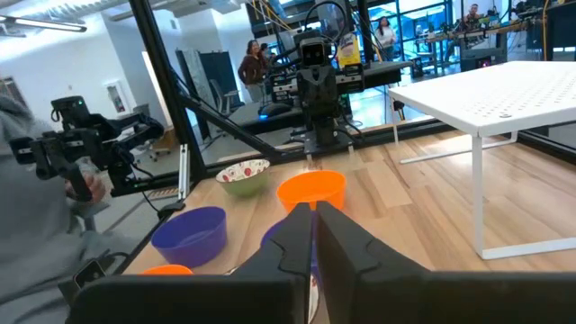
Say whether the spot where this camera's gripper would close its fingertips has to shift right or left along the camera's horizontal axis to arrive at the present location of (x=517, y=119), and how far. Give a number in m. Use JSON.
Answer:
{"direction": "right", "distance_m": 0.199}

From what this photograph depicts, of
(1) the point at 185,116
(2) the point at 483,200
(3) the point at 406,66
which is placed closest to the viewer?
(2) the point at 483,200

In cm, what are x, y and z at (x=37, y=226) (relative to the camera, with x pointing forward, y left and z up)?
(44.7, 38.4, -9.5)

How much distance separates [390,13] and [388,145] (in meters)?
3.883

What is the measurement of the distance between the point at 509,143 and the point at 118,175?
94.3cm

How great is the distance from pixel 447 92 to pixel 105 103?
4.669m

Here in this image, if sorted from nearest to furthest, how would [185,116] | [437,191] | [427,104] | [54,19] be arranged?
[427,104]
[437,191]
[185,116]
[54,19]

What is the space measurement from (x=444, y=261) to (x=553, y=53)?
4.489 meters

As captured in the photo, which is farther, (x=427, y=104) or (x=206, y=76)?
(x=206, y=76)

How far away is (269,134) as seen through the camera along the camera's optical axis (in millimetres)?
1133

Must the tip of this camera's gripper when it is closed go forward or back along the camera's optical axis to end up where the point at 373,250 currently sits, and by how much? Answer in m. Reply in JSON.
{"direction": "back", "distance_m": 0.040}

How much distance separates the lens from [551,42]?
3391 mm

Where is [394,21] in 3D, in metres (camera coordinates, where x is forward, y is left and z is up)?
(3.908, -1.444, 1.926)

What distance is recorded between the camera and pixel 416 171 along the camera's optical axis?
0.551 meters

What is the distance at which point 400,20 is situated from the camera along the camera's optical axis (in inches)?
154.08

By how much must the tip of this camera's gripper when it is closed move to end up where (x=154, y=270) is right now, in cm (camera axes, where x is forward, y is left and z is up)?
(25.7, 17.7, -11.4)

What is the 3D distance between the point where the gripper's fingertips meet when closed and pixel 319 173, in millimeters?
429

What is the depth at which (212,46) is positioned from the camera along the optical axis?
4365mm

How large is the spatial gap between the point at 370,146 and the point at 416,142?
0.352ft

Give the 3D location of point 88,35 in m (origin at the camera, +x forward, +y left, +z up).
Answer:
(3.880, 2.648, 1.727)

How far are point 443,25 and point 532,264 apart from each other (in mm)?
4571

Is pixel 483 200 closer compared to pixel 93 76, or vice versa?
pixel 483 200

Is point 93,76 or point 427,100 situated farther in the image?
point 93,76

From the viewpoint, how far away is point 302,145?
812 mm

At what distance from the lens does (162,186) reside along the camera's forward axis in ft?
2.706

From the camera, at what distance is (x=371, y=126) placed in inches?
33.25

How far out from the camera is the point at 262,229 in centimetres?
48.5
